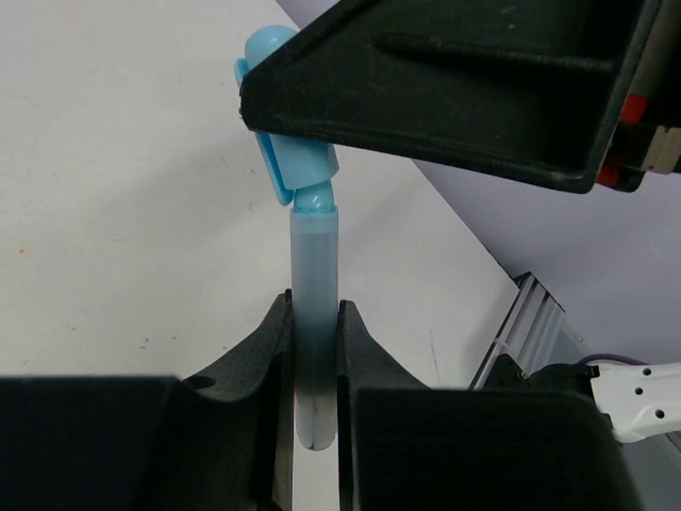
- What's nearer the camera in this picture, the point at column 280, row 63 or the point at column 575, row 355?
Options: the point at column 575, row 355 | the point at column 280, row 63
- the point at column 280, row 63
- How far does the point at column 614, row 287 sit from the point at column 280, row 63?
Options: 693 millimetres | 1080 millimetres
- 693 millimetres
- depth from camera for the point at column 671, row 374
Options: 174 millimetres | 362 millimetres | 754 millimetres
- 362 millimetres
